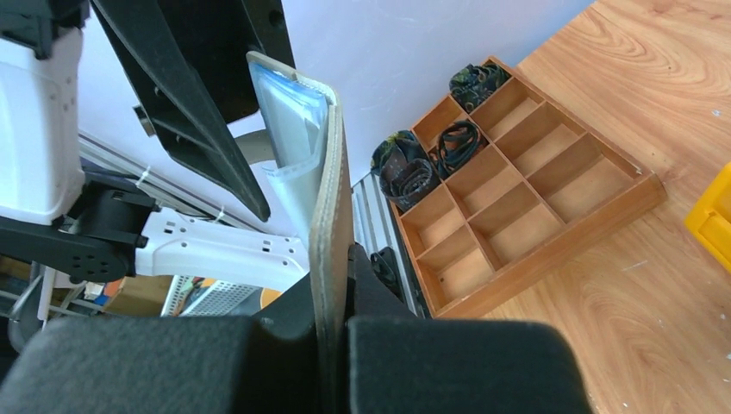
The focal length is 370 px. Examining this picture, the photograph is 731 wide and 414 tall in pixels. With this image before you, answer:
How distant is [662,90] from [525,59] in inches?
9.17

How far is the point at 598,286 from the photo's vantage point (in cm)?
36.1

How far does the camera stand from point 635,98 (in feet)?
1.413

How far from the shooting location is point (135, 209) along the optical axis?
38.9 centimetres

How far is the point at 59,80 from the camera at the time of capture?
0.264 metres

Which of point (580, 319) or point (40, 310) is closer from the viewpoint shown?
point (580, 319)

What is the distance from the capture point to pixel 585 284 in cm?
37.1

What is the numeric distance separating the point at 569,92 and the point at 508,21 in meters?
0.172

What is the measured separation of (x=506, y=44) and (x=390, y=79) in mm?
200

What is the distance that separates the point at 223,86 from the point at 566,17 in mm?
607

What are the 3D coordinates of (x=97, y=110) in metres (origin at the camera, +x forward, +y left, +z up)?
(0.609, 0.438, 0.156)

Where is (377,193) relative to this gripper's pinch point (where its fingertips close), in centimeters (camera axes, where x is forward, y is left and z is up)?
(56.4, -3.5, 4.1)

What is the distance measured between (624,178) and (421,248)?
25.7cm

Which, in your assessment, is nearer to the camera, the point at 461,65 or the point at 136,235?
the point at 136,235

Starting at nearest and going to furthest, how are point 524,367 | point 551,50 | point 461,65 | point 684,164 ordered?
point 524,367
point 684,164
point 551,50
point 461,65

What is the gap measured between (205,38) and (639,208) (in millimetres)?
396

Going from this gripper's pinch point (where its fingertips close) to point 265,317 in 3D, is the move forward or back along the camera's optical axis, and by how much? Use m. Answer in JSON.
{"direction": "back", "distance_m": 0.073}

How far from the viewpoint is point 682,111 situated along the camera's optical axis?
387mm

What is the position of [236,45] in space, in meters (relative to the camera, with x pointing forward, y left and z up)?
(0.189, 0.064, 0.082)

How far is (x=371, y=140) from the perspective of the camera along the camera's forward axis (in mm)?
716

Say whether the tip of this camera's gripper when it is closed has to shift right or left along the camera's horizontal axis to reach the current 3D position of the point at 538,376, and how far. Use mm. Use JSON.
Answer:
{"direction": "right", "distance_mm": 20}

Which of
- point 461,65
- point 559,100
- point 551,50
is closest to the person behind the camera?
point 559,100

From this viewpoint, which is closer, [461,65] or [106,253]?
[106,253]

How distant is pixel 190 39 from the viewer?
0.175m

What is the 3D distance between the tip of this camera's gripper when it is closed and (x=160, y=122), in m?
0.119

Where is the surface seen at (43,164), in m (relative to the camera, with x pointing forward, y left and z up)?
(0.298, 0.259, 0.033)

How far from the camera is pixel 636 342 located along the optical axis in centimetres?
31.9
